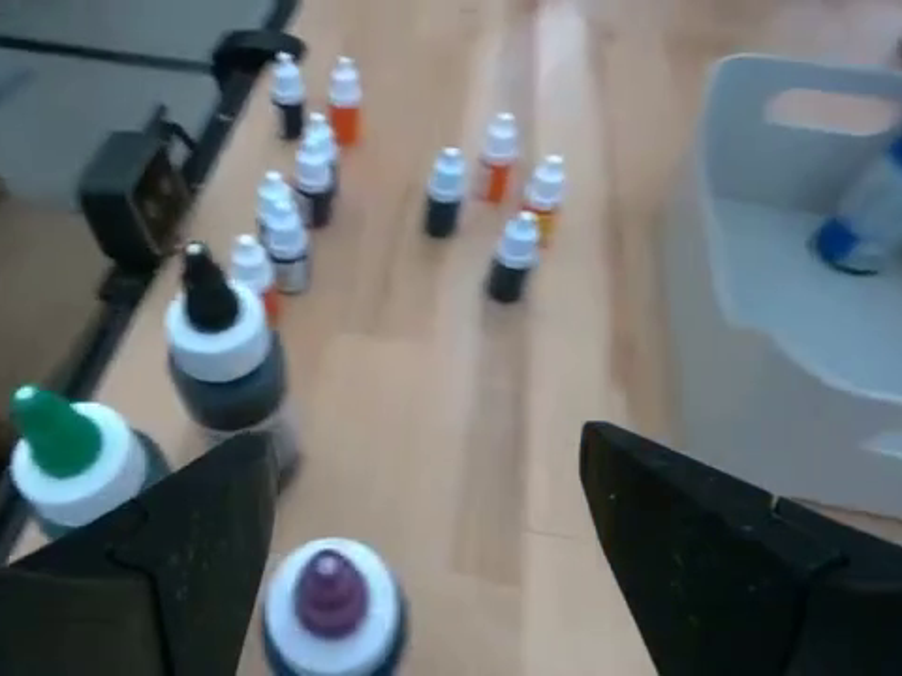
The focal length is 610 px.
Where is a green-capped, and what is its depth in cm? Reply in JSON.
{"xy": [62, 434], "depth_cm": 13.3}
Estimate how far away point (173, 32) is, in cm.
200.9
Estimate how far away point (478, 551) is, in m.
0.230
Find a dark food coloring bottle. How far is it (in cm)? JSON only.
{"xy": [226, 348], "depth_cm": 16.5}
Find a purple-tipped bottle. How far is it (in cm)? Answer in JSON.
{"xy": [335, 609], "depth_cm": 11.3}
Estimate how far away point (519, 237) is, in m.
0.272
